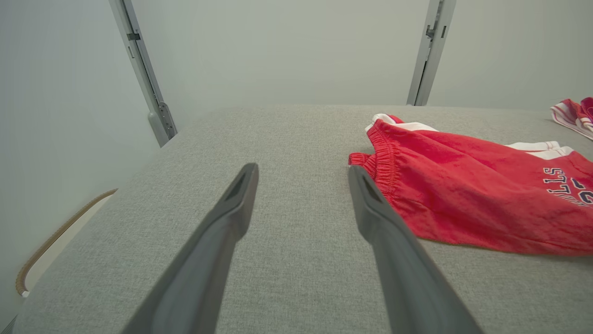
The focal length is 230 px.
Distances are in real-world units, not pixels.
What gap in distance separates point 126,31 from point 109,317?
2.876 ft

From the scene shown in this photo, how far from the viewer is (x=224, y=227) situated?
7.2 centimetres

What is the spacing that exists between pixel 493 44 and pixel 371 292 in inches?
35.32

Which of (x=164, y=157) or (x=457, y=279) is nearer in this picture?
(x=457, y=279)

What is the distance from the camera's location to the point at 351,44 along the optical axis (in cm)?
74.5

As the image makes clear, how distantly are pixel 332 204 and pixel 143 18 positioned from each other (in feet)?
3.03

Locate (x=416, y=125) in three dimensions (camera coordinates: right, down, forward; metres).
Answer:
(0.145, -0.041, 0.272)

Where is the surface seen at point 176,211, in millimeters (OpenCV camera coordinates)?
(-137, 60, 257)

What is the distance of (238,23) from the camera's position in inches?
29.16

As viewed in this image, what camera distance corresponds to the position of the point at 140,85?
0.76 meters

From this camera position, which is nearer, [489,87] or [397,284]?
[397,284]

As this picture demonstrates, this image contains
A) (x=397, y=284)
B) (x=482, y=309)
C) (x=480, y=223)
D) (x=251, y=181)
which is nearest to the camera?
(x=397, y=284)

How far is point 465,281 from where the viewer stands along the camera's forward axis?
0.19 meters

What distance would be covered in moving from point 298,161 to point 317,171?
33 millimetres

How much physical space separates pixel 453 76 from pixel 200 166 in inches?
33.68

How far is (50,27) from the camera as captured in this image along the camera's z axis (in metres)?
0.46

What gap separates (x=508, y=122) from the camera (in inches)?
15.81

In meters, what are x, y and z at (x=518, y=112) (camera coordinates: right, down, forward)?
(0.469, -0.099, 0.459)

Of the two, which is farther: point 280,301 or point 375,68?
point 375,68

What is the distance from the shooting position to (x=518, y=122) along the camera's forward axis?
402mm

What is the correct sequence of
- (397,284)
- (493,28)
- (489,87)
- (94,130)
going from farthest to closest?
(489,87), (493,28), (94,130), (397,284)

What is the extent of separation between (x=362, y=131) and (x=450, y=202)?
195 mm

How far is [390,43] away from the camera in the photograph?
731mm
